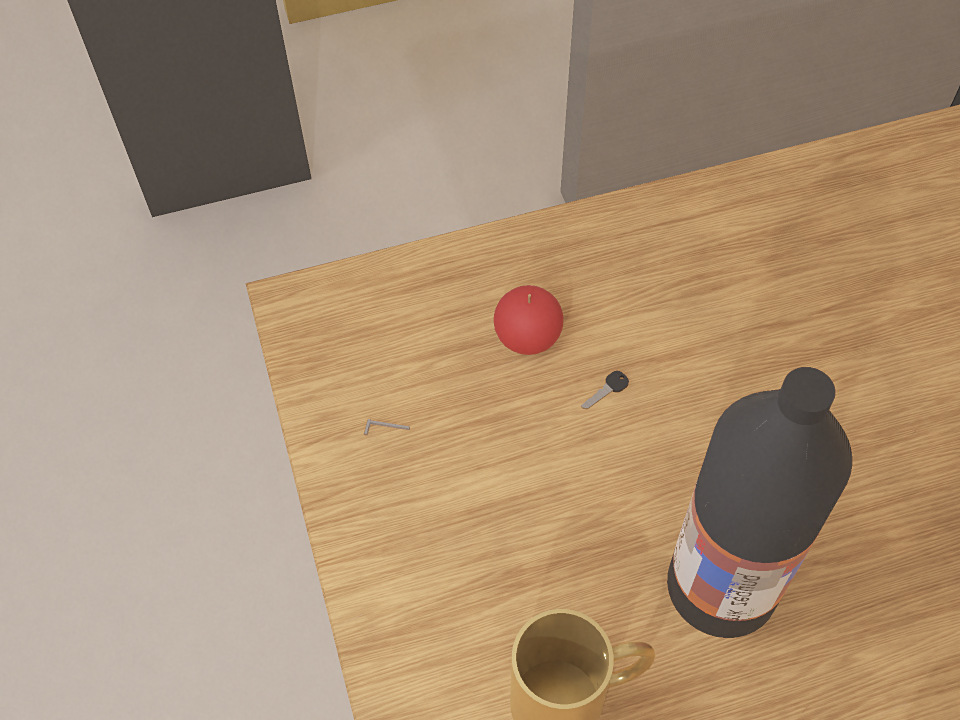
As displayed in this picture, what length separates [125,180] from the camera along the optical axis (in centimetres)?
239.6

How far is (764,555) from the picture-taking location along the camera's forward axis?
79.8 centimetres

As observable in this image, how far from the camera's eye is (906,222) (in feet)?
3.77

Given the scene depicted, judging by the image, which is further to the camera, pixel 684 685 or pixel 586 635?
pixel 684 685

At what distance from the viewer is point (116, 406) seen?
2131mm

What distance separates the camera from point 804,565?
97.1cm

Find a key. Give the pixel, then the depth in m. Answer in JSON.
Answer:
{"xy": [608, 388], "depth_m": 1.054}

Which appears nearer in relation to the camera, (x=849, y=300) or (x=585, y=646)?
(x=585, y=646)

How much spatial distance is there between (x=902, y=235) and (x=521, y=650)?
0.56m

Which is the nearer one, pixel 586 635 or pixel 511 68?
pixel 586 635

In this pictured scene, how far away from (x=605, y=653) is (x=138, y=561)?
4.321 ft

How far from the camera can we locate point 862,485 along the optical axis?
100.7 cm

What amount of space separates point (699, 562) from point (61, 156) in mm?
1937

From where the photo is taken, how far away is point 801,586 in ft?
3.16

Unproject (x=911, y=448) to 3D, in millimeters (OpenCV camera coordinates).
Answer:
(364, 75, 1024)

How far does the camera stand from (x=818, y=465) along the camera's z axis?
28.60 inches

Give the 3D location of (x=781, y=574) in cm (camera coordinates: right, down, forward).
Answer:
(20.7, 14.7, 83.4)

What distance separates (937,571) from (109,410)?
1.54m
